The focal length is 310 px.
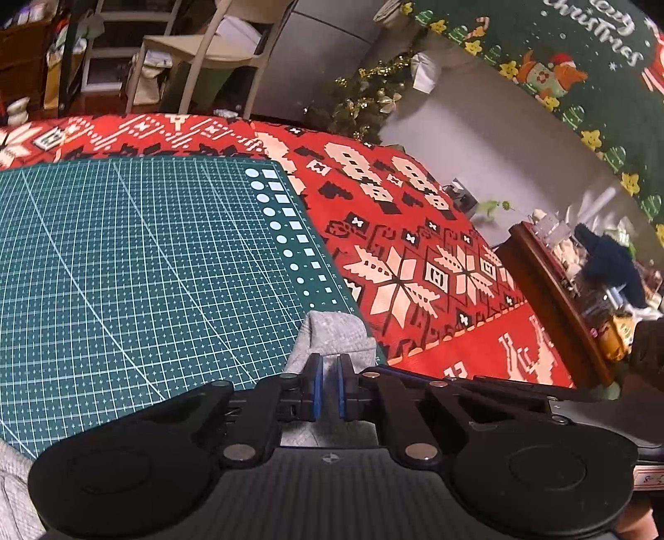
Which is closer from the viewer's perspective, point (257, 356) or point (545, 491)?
point (545, 491)

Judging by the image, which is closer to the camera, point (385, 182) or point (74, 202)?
point (74, 202)

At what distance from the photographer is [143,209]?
0.619ft

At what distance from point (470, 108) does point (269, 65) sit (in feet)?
3.07

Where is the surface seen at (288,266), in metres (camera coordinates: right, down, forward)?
(-0.031, -0.017, 0.221)

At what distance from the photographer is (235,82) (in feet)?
3.99

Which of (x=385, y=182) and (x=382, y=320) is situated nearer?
(x=382, y=320)

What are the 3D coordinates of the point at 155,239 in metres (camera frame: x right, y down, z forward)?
(-0.117, -0.034, 0.180)

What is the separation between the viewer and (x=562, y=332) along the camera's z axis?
0.62m

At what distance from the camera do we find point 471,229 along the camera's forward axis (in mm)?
433

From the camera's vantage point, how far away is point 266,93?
51.16 inches

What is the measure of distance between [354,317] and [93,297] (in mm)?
160

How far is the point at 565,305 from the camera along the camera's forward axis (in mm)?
594

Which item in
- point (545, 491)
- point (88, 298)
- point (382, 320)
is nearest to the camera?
point (545, 491)

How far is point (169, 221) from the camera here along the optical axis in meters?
0.19

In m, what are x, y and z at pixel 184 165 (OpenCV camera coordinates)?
(-0.129, -0.108, 0.234)

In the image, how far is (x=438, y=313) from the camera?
270mm

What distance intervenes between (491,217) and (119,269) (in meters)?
1.19

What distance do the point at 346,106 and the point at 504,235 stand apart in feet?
3.01

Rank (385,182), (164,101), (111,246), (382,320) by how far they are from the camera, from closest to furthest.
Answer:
(111,246) < (382,320) < (385,182) < (164,101)

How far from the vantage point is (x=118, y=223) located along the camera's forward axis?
171mm

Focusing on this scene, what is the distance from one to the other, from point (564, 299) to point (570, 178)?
501 millimetres

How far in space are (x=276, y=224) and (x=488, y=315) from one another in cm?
24.4
